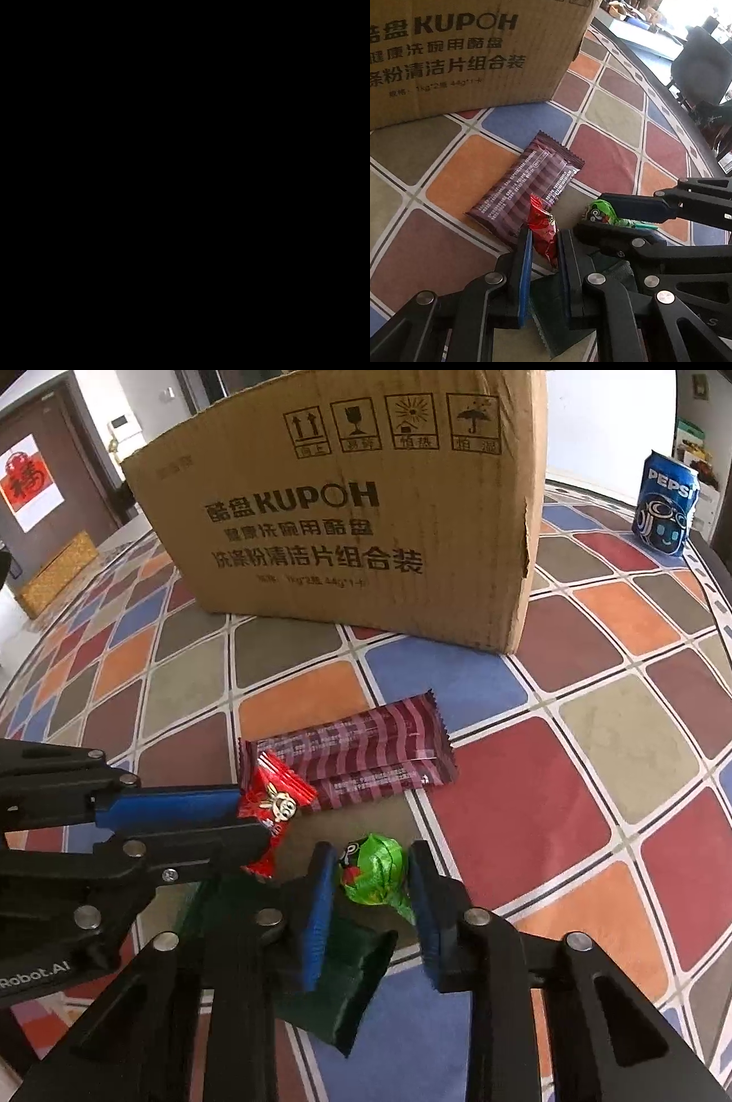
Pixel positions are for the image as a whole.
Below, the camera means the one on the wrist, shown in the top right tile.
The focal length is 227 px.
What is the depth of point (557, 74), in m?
0.181
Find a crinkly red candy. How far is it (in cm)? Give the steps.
Location: (543, 230)
Opposite edges: (532, 194), (554, 267)
Size in the image = √((554 − 532)² + (267 − 194)²) = 76 px
True size ≈ 4.5 cm
Distance from the camera = focal length × true size ÷ size in the image = 227 × 4.5 ÷ 76 = 13.4 cm
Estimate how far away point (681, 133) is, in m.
0.275
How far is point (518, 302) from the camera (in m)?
0.071
